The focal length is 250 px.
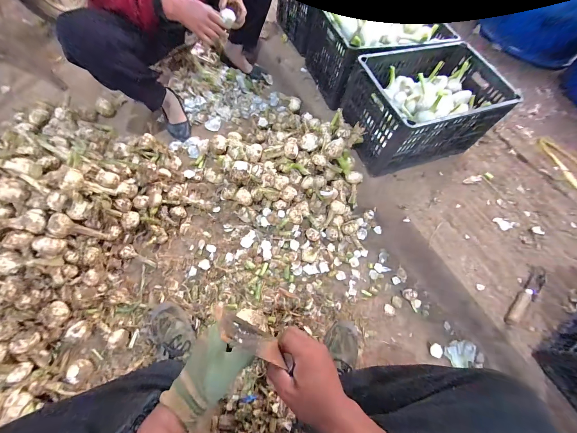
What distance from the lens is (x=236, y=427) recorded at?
608 millimetres

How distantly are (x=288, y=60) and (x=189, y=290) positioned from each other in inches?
38.19

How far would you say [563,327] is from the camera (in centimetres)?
66.2

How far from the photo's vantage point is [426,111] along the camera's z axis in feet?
2.439

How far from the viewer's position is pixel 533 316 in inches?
26.77

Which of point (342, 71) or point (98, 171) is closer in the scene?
point (98, 171)

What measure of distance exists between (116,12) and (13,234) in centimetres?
63.5

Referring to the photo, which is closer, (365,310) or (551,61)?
(365,310)

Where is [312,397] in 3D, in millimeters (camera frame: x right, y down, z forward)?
(31, 229, 311)

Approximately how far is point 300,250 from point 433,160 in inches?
22.44

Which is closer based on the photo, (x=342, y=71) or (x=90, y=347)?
(x=90, y=347)

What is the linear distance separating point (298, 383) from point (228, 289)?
460mm

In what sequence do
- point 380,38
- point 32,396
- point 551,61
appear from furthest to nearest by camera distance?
point 551,61 → point 380,38 → point 32,396

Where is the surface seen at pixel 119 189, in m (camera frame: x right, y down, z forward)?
(-0.489, -0.079, 0.711)

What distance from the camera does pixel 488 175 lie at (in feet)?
2.827

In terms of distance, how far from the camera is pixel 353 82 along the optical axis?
2.595 ft

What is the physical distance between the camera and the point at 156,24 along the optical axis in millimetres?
737

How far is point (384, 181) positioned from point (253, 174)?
438 millimetres

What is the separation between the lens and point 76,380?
24.06 inches

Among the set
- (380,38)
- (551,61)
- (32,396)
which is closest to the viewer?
(32,396)

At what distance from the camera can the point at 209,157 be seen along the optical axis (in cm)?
93.5

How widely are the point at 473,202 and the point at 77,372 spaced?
4.056 ft

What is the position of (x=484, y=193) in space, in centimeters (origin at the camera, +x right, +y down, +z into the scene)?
(66.5, -7.8, 83.4)
